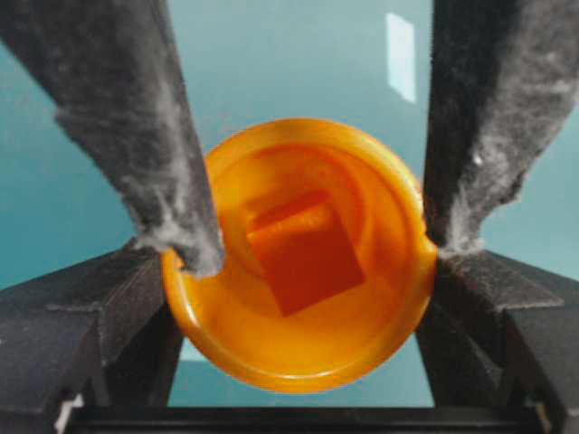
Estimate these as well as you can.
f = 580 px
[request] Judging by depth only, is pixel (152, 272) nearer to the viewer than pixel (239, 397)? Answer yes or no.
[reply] Yes.
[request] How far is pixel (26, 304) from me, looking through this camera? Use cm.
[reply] ~10.1 cm.
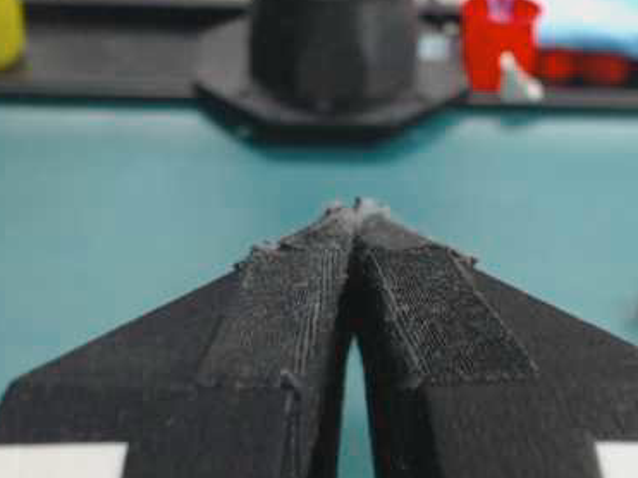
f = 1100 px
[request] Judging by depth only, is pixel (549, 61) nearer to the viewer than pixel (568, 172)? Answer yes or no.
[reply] No.
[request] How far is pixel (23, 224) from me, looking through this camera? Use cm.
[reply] ~51.0 cm.
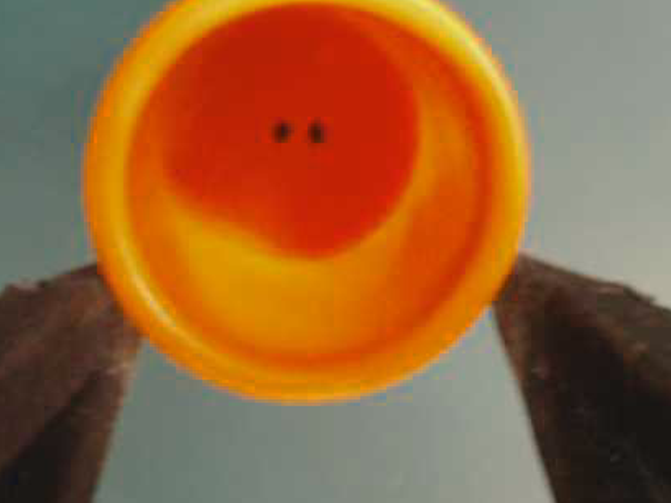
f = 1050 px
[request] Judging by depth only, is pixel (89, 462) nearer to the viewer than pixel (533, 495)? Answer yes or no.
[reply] Yes.
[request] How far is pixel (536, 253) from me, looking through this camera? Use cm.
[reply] ~22.0 cm.
